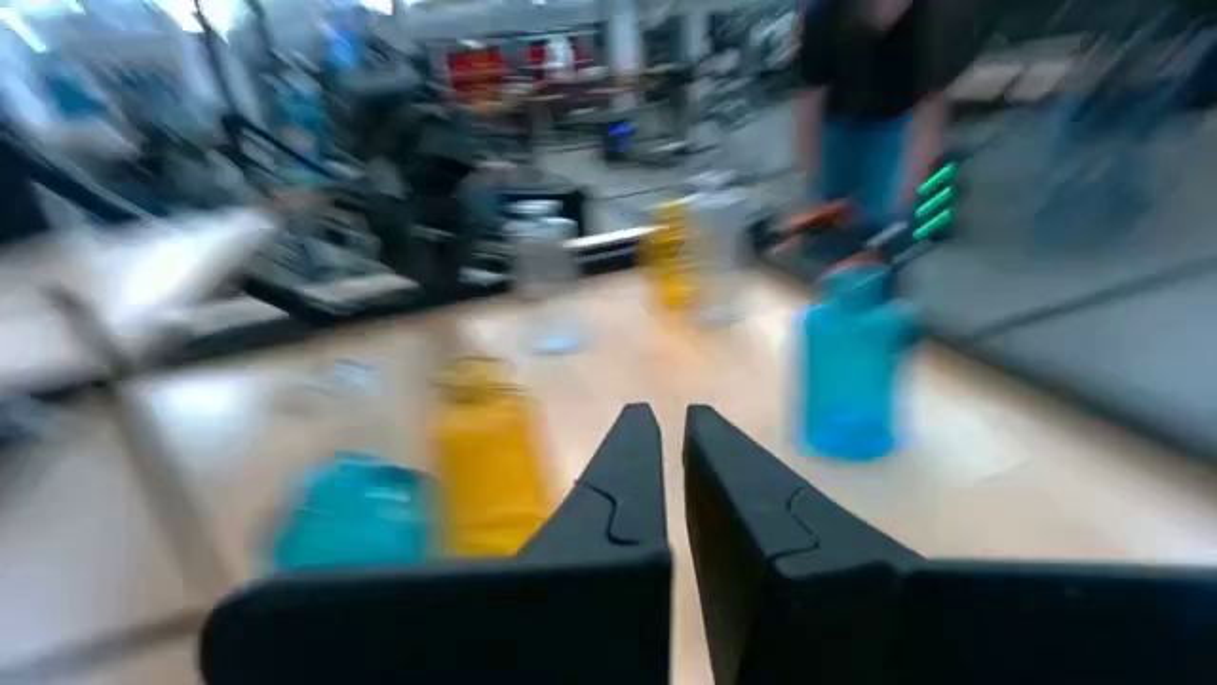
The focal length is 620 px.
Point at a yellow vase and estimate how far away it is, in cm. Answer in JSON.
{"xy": [497, 510], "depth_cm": 30.2}
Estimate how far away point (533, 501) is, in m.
0.316
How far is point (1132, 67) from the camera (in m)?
2.550
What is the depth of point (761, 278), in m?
0.667
